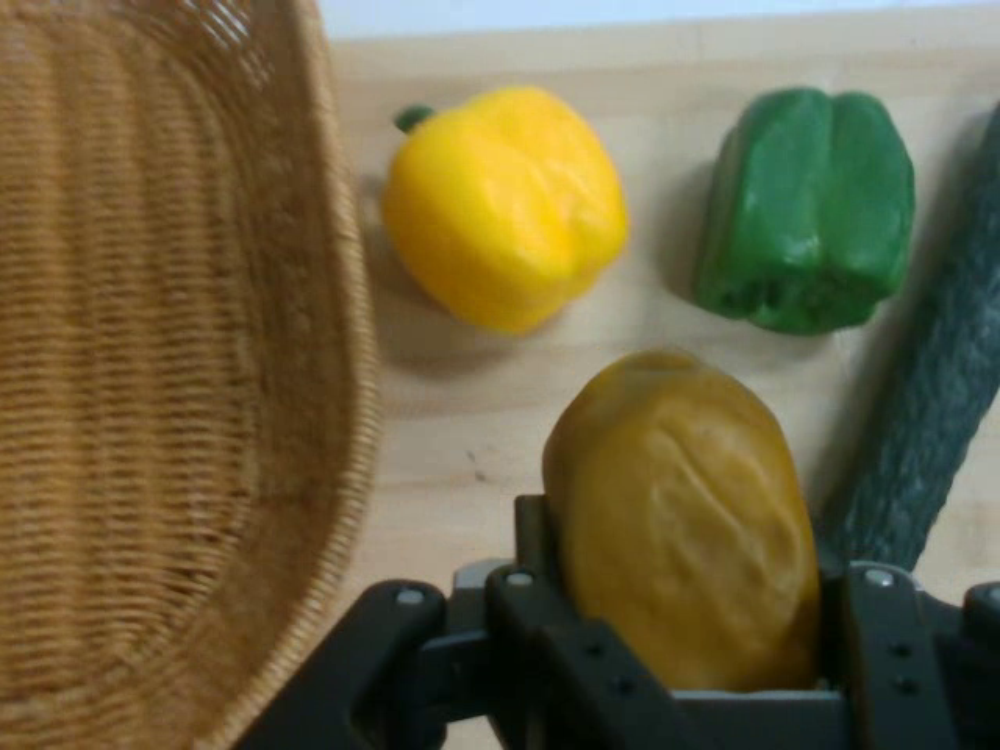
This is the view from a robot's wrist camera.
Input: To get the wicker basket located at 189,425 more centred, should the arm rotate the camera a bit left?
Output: yes
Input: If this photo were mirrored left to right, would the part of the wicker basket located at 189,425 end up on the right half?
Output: yes
